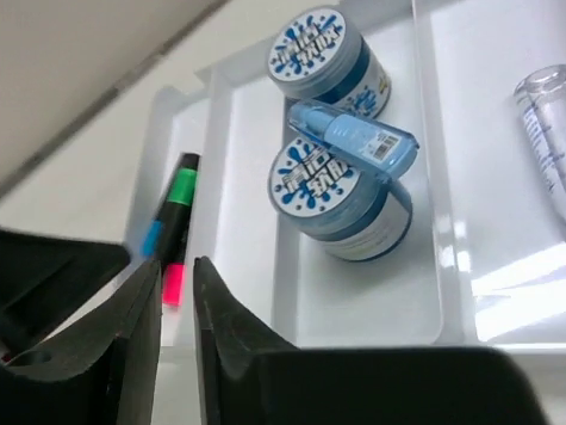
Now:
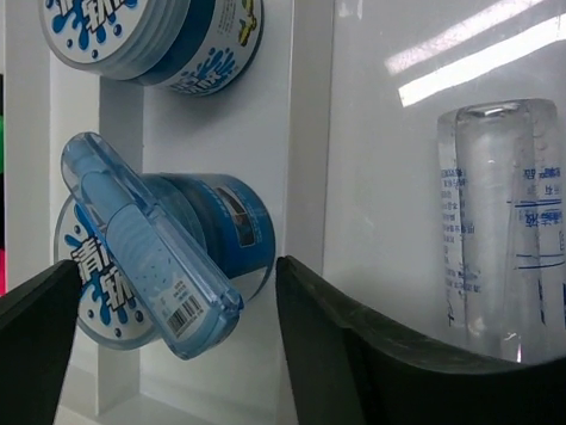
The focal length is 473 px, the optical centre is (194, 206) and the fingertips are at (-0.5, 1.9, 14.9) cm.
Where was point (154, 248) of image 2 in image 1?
[361, 125]
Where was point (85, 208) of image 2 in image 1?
[305, 131]
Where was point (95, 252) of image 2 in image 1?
[303, 170]
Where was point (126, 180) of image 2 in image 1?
[336, 109]
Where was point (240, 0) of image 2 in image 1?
[379, 69]
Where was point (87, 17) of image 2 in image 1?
[300, 60]
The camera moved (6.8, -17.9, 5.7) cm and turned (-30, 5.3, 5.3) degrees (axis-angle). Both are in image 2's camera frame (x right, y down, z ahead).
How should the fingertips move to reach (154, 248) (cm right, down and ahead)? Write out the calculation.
In image 1: (361, 125)
Lens distortion: small
Corrected for the turn = (361, 125) rotated by (30, -5.3, -5.3) degrees = (329, -198)
Shift in y = -198 - 248 = -446 px
Pixels from centre = -198 - 206 = -404 px
Depth = (focal length × move down - pixels from centre × move ahead) / shift = (473 × (-17.9) - (-404) × 5.7) / (-446) = (-8466.7 - (-2302.8)) / (-446) = -6163.9 / (-446) = 13.8 cm
Right of the camera = (x - centre x) × depth / focal length = (154 - 194) × 13.8 / 473 = -1.2 cm
Down from the camera = (y - centre y) × depth / focal length = (248 - 206) × 13.8 / 473 = 1.2 cm
From the fingertips = (right, down, depth) - fingertips = (-1.2, 1.2, 13.8) - (-0.5, 1.9, 14.9) = (-0.7, -0.7, -1.1) cm
Would closing now pinch that exact spot? maybe
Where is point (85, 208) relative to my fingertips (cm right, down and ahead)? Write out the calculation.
In image 1: (305, 131)
Lens distortion: small
Corrected for the turn = (305, 131) rotated by (30, -5.3, -5.3) degrees = (260, -184)
Shift in y = -184 - 208 = -392 px
Pixels from centre = -184 - 206 = -390 px
Depth = (focal length × move down - pixels from centre × move ahead) / shift = (473 × (-17.9) - (-390) × 5.7) / (-392) = (-8466.7 - (-2223)) / (-392) = -6243.7 / (-392) = 15.9 cm
Right of the camera = (x - centre x) × depth / focal length = (85 - 194) × 15.9 / 473 = -3.7 cm
Down from the camera = (y - centre y) × depth / focal length = (208 - 206) × 15.9 / 473 = 0.1 cm
From the fingertips = (right, down, depth) - fingertips = (-3.7, 0.1, 15.9) - (-0.5, 1.9, 14.9) = (-3.2, -1.8, 1.0) cm
Would closing now pinch that exact spot? no
